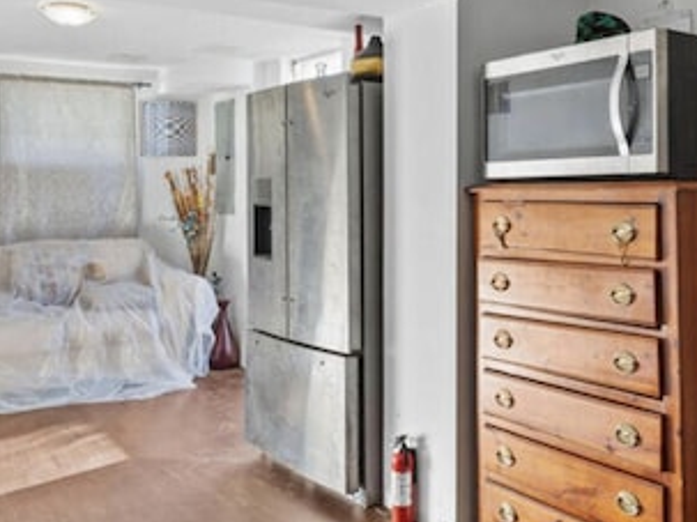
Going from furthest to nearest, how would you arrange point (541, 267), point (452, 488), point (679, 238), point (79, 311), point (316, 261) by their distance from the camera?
point (79, 311), point (316, 261), point (452, 488), point (541, 267), point (679, 238)

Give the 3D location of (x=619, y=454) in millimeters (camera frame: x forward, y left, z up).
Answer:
(2284, -800, -566)

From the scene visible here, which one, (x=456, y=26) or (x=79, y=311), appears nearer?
(x=456, y=26)

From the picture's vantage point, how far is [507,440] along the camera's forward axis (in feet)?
8.81

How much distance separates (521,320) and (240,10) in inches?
80.0

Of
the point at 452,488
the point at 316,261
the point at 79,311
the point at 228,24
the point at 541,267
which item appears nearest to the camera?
the point at 541,267

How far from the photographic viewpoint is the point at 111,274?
243 inches

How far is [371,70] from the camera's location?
3.36 meters

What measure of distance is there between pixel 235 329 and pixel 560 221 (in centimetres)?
429

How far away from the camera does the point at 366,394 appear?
338 centimetres

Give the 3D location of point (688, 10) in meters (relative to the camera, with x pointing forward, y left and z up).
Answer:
(2.75, -1.26, 0.93)

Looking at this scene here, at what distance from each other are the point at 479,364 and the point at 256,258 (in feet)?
5.28

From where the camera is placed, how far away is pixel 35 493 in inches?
147

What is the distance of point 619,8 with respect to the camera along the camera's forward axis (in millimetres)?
2995

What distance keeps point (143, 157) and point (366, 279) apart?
156 inches

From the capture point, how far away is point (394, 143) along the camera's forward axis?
10.6ft

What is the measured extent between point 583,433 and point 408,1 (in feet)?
5.50

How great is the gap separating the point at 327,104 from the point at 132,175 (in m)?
3.67

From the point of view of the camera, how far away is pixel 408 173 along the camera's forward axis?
3153 mm

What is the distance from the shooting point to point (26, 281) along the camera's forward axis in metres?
5.92

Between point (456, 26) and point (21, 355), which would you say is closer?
point (456, 26)

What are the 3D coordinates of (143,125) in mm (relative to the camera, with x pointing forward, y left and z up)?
(6750, 1683, 1146)
